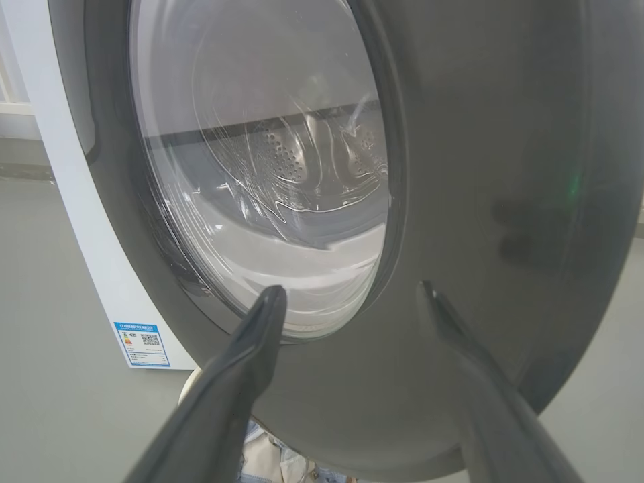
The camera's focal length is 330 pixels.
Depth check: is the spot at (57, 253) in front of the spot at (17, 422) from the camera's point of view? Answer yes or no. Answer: no
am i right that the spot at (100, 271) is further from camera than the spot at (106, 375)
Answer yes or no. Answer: no
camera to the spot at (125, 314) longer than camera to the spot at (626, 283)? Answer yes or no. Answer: no
